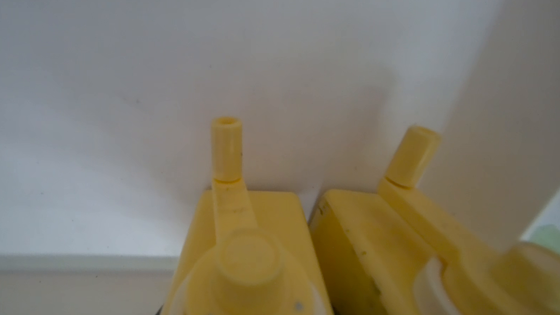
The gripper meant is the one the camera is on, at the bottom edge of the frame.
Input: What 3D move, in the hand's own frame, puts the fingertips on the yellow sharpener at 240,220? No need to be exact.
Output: left: 0cm / up: 4cm / back: 0cm
